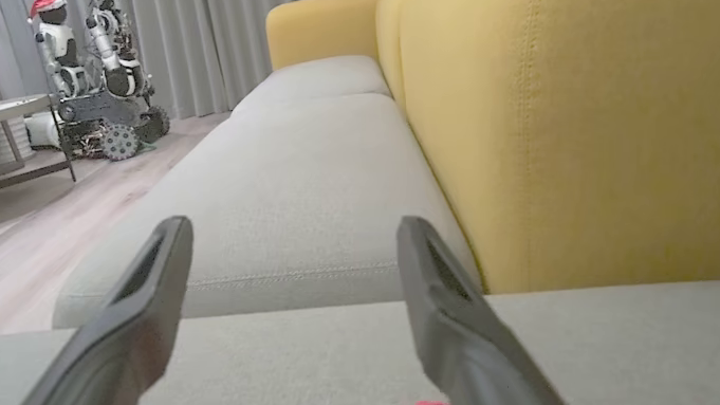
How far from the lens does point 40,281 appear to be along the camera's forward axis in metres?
1.44

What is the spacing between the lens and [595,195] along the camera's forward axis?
545 mm

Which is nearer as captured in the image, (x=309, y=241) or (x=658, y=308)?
(x=658, y=308)

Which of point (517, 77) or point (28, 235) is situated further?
point (28, 235)

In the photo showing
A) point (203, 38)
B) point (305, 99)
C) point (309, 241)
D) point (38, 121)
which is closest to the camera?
point (309, 241)

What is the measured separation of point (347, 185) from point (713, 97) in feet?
1.51

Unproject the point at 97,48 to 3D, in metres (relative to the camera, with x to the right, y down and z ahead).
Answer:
(-1.443, -0.855, 2.704)

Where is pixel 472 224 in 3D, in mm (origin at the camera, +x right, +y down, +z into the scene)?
(149, 30, 728)

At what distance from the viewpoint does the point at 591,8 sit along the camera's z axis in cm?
49.0

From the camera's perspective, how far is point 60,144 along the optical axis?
2.79 metres

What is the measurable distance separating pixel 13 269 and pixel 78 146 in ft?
5.06

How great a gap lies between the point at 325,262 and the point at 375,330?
0.695 ft

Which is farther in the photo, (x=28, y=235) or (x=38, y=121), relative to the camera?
(x=38, y=121)

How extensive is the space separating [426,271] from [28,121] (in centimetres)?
381.3

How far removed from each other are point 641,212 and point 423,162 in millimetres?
473

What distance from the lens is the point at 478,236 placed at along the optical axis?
0.70m

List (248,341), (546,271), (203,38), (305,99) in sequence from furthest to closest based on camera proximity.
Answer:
1. (203,38)
2. (305,99)
3. (546,271)
4. (248,341)

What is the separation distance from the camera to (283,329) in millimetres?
455

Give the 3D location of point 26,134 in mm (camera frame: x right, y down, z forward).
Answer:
(-2172, -441, 3150)

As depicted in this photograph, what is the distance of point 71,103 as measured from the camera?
284.5cm

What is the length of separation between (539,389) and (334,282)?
1.852 ft

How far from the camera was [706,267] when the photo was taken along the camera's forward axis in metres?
0.57

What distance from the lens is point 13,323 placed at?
1.24 meters
